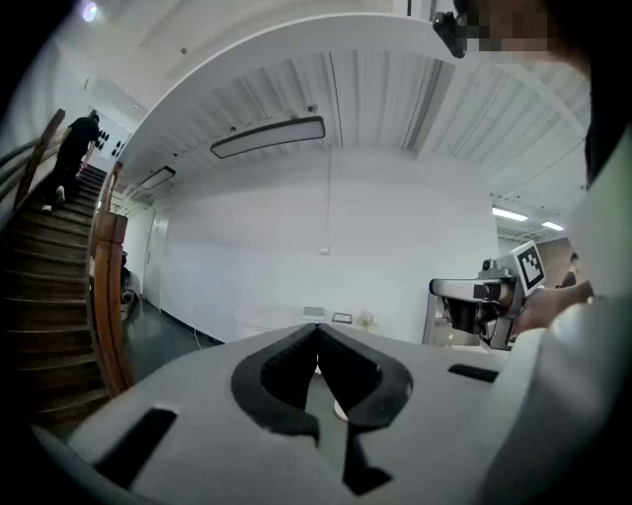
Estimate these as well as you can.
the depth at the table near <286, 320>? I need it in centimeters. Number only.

101.2

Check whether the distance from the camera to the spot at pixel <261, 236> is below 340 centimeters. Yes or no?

yes

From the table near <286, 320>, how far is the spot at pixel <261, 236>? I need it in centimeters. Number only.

100.2

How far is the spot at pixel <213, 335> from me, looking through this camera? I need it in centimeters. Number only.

159.8

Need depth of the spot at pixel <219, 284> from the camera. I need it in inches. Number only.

65.8

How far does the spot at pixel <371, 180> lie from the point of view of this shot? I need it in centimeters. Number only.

144.9

